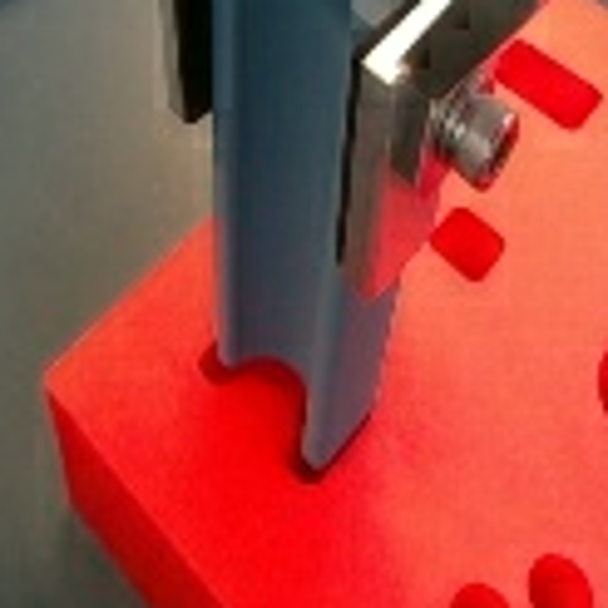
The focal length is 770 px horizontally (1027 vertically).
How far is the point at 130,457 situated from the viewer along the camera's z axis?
188mm

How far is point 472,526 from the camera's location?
18.7 cm

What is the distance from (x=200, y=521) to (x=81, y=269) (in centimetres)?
12.4

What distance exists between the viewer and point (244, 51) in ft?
0.467

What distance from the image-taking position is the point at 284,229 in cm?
16.6

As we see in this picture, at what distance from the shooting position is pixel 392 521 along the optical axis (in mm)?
186

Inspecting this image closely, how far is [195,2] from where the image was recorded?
13.9 centimetres

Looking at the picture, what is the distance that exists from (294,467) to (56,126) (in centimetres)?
18.3

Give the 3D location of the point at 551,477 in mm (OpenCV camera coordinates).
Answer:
(61, 32, 196)

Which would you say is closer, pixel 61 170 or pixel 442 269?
pixel 442 269

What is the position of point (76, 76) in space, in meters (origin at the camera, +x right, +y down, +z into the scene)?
(-0.100, -0.075, 0.333)

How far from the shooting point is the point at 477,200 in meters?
0.242

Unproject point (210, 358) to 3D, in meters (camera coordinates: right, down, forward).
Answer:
(-0.025, 0.011, 0.207)

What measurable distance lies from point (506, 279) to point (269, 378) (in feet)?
0.245

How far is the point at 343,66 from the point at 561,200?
5.11 inches

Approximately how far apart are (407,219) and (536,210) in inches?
5.18

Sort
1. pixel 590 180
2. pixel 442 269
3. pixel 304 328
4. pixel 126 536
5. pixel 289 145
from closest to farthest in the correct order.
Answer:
pixel 289 145 → pixel 304 328 → pixel 126 536 → pixel 442 269 → pixel 590 180

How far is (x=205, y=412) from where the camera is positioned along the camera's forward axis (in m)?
0.196

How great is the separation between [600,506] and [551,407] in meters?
0.023

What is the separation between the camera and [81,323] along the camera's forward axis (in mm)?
268

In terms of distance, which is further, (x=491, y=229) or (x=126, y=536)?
(x=491, y=229)

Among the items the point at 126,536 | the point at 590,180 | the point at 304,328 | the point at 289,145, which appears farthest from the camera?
the point at 590,180

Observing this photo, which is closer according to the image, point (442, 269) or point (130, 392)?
point (130, 392)
